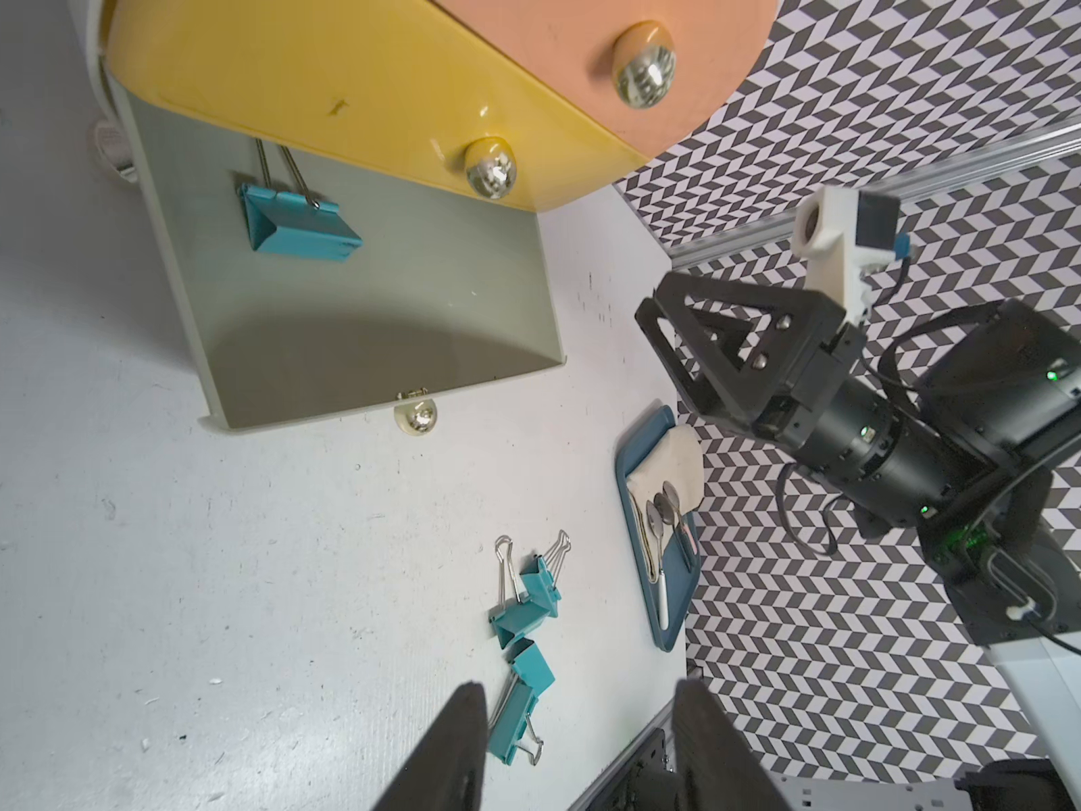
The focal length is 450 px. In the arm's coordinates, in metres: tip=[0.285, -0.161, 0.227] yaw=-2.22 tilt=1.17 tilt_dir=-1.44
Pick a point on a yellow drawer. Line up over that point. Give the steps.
Yellow drawer: pixel (369, 82)
Spot straight below the gripper: (157, 621)
Offset right in the picture ≈ -0.022 m, ignoring height (the point only appears right of the landing spot because of the viewpoint)
Offset up in the picture ≈ 0.163 m
Picture right, in the arm's axes = (cos(yaw), sin(yaw)) = (cos(-2.22), sin(-2.22)) = (-0.605, -0.797)
Picture up, in the arm's axes = (-sin(yaw), cos(yaw)) = (0.797, -0.605)
Move = offset right · picture right + offset up · picture up = -0.022 · (-0.605, -0.797) + 0.163 · (0.797, -0.605) = (0.143, -0.081) m
Target = tip + move = (0.285, -0.161) + (0.143, -0.081) = (0.428, -0.242) m
Length of the move = √(0.143² + (-0.081)²) = 0.164 m
Already lined up (within 0.02 m)? 0.164 ≥ 0.02, so no
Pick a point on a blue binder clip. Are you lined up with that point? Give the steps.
Blue binder clip: pixel (297, 226)
Spot straight below the gripper: (157, 621)
Offset right in the picture ≈ 0.011 m
Offset up in the picture ≈ 0.175 m
Picture right, in the arm's axes = (cos(yaw), sin(yaw)) = (cos(-2.22), sin(-2.22)) = (-0.605, -0.797)
Picture up, in the arm's axes = (-sin(yaw), cos(yaw)) = (0.797, -0.605)
Move = offset right · picture right + offset up · picture up = 0.011 · (-0.605, -0.797) + 0.175 · (0.797, -0.605) = (0.133, -0.115) m
Target = tip + move = (0.285, -0.161) + (0.133, -0.115) = (0.418, -0.276) m
Length of the move = √(0.133² + (-0.115)²) = 0.176 m
Lined up (within 0.02 m)? 0.176 ≥ 0.02, so no
